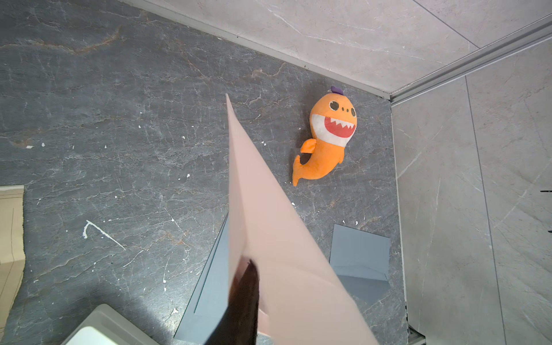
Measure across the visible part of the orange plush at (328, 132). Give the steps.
Physical span ≈ 20.5 cm
Edges: (313, 179), (342, 92)
Span in pixels = √((342 − 313)² + (179 − 92)²) = 92 px
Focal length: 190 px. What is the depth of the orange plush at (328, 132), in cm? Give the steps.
Distance = focal length × physical span / span in pixels = 190 × 20.5 / 92 = 42.3 cm
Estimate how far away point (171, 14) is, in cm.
39.6
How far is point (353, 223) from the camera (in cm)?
52.9
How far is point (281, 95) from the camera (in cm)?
48.1
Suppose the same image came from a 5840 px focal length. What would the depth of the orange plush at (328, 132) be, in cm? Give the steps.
Distance = focal length × physical span / span in pixels = 5840 × 20.5 / 92 = 1301.3 cm
